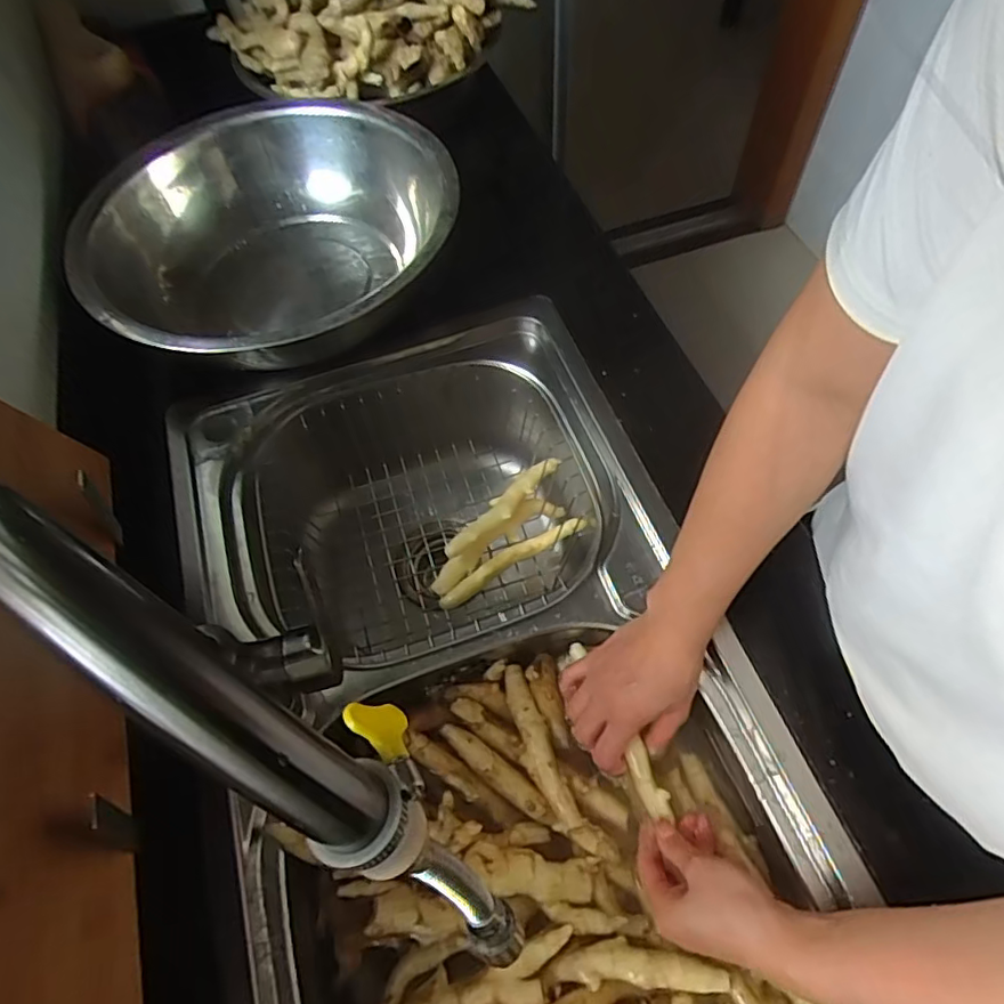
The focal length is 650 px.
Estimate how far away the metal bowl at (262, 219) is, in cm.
69.4
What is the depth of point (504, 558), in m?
0.639
